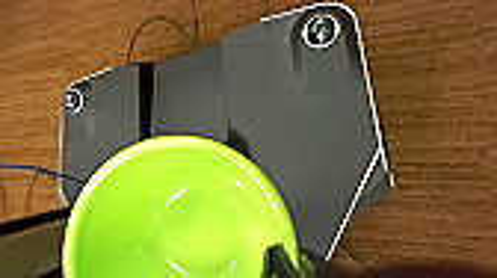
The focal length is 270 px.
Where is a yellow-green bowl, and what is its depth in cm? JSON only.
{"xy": [178, 211], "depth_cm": 15.7}
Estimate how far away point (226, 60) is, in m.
0.476
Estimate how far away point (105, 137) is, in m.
0.568
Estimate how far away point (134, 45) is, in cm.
83.5
